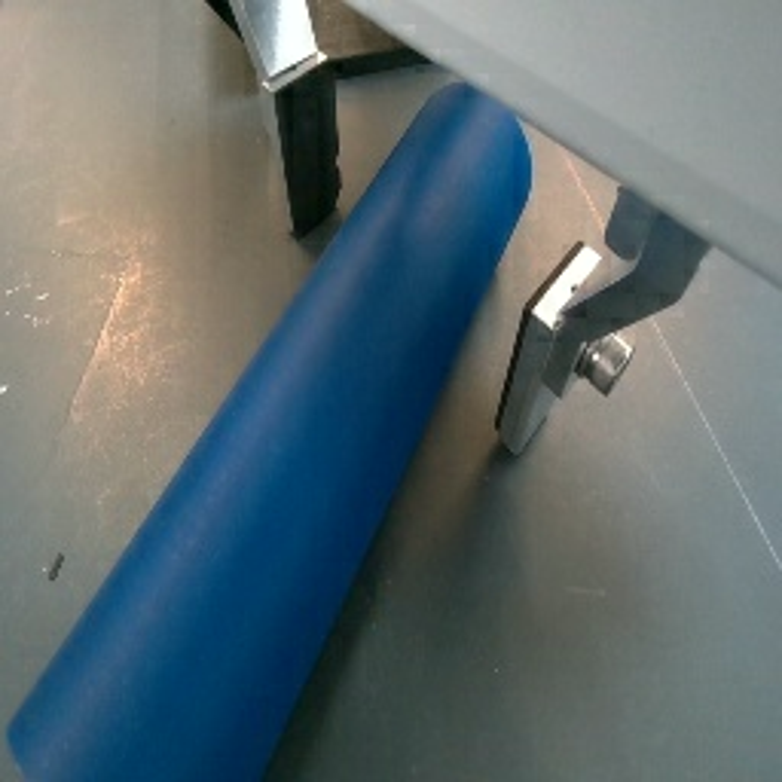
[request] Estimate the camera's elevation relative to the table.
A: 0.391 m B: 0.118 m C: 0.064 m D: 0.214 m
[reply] B
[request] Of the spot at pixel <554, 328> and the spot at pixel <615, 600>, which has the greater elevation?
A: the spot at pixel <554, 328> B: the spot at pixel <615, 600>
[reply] A
